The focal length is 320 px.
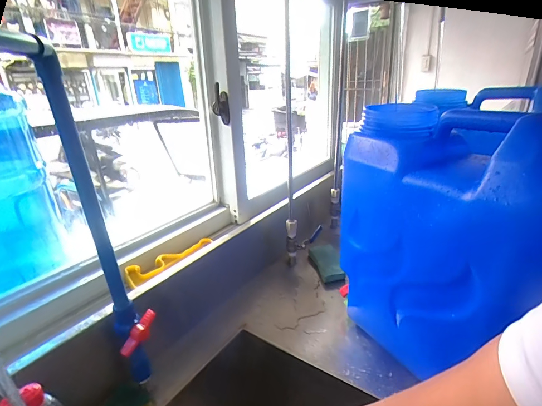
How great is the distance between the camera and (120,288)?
0.454 metres

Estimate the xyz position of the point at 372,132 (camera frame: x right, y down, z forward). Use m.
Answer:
(0.157, -0.110, 0.492)

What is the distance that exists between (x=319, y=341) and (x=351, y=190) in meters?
0.305

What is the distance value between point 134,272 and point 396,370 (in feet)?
1.636

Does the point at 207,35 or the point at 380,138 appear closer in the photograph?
the point at 380,138

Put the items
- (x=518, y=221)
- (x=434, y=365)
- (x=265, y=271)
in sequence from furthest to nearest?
(x=265, y=271)
(x=434, y=365)
(x=518, y=221)

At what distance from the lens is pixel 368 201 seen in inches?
19.98

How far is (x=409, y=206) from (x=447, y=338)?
185 mm

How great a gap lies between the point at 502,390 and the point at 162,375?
19.92 inches

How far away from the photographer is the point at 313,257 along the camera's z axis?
0.887 meters

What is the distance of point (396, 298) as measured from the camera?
1.624 ft

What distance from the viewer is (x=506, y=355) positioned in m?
0.224

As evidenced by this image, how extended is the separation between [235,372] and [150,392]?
1.039 feet

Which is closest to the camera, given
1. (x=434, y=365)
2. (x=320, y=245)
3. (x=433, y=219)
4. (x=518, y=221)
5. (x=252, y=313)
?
(x=518, y=221)

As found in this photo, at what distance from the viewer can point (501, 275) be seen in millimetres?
360

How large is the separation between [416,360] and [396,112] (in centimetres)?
38.3

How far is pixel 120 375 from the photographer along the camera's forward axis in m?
0.519

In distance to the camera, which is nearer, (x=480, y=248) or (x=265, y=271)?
(x=480, y=248)

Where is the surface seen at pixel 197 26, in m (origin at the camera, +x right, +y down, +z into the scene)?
(-0.162, -0.389, 0.701)

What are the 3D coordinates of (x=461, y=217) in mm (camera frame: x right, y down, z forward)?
(225, 17, 375)

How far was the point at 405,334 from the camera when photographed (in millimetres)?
495

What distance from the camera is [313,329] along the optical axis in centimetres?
64.7

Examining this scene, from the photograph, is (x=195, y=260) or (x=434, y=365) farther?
(x=195, y=260)
